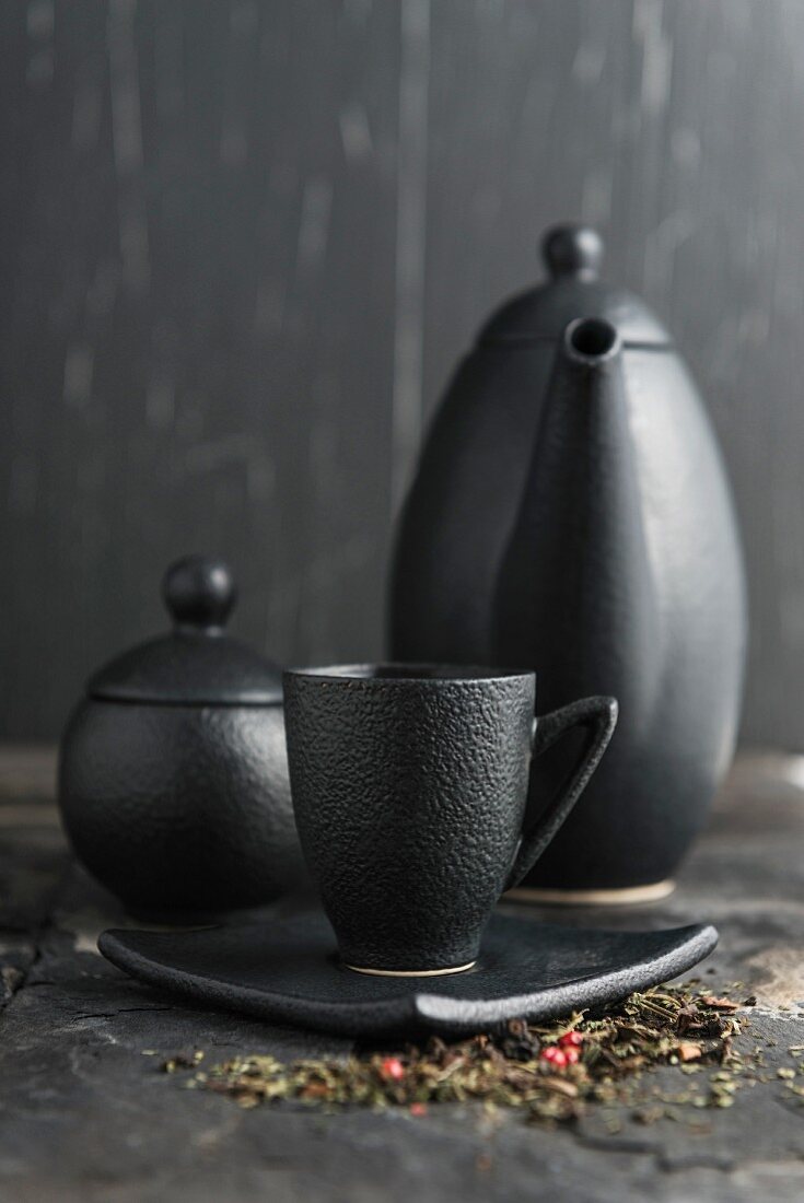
The black sugar bowl measures 6.8 cm across.
The black teapot @ 587,558 has a width of 10.9 cm.
A grasp on the black ceramic cup requires a jaw opening of about 7.2 cm.
